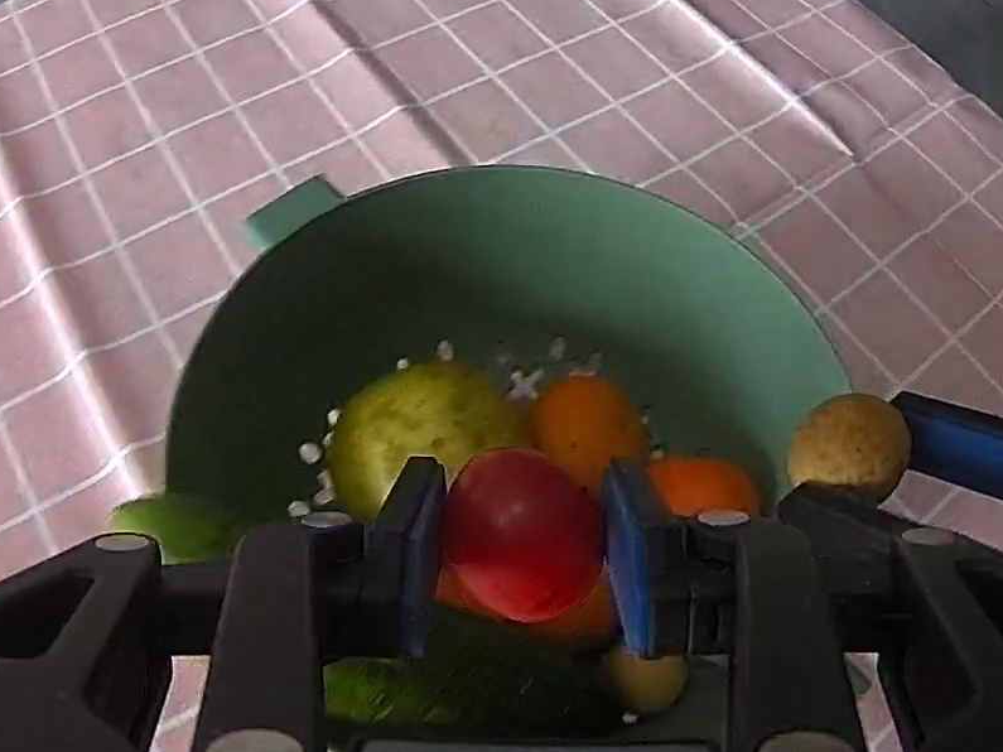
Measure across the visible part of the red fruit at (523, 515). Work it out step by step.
Real span ≈ 2.7 cm
Endpoints: (523, 449), (523, 622)
Span in pixels = 622 - 449 = 173 px
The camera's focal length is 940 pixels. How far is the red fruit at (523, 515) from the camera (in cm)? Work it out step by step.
Depth = focal length · real span / span in pixels = 940 · 2.7 / 173 = 14.7 cm
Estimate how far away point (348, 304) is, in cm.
30.1
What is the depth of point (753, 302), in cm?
28.9
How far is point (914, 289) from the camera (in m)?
0.382
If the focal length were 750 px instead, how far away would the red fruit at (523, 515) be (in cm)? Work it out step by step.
Depth = focal length · real span / span in pixels = 750 · 2.7 / 173 = 11.7 cm
